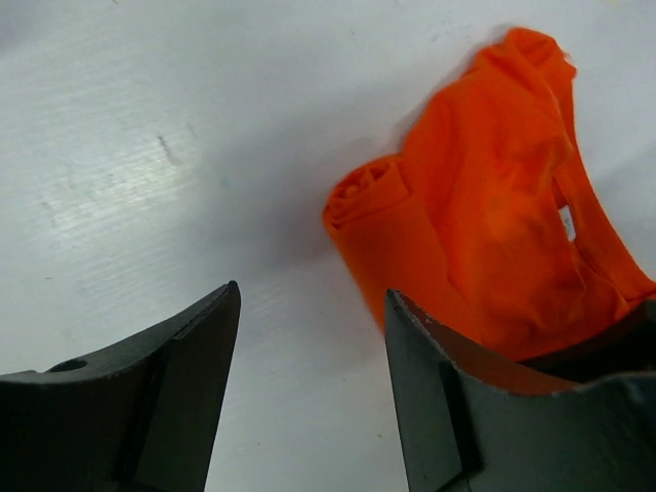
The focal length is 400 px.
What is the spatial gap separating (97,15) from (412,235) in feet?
0.608

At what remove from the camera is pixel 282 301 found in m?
0.233

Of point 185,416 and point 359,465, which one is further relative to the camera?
point 359,465

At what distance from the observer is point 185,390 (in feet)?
0.315

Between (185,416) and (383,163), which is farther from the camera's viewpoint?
(383,163)

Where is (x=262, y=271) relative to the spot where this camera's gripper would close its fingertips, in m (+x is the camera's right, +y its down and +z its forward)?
(-0.030, -0.005, 0.078)

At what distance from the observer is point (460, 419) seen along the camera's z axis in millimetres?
67

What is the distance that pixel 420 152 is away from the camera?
22.2 centimetres

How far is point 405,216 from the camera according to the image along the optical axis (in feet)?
0.688

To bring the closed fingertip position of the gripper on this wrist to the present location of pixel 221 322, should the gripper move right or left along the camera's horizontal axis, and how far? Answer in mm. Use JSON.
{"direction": "left", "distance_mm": 27}

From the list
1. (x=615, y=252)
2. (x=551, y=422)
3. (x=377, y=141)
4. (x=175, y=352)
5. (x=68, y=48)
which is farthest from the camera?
(x=615, y=252)

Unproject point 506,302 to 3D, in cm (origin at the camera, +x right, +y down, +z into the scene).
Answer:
(10.9, 3.3, 24.2)

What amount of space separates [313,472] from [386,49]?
262 millimetres

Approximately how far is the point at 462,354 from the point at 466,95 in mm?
180

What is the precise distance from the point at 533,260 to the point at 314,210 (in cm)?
13.8

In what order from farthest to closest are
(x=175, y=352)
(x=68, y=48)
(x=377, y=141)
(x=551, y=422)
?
1. (x=377, y=141)
2. (x=68, y=48)
3. (x=175, y=352)
4. (x=551, y=422)

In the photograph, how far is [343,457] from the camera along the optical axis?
26.2cm

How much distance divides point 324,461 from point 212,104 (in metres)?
0.227

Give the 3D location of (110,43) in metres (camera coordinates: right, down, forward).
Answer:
(-0.103, -0.098, 0.189)

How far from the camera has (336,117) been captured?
223 mm

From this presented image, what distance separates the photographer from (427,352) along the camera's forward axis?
89mm

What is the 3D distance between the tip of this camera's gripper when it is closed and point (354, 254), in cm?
6.7

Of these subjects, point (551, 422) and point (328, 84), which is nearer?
point (551, 422)

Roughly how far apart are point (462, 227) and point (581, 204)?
0.295ft

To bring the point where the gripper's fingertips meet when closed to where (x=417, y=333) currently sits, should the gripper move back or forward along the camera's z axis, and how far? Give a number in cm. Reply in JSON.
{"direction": "back", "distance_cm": 5.0}

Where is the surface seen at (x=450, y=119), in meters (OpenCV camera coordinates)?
(0.069, -0.072, 0.223)

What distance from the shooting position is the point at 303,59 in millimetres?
213
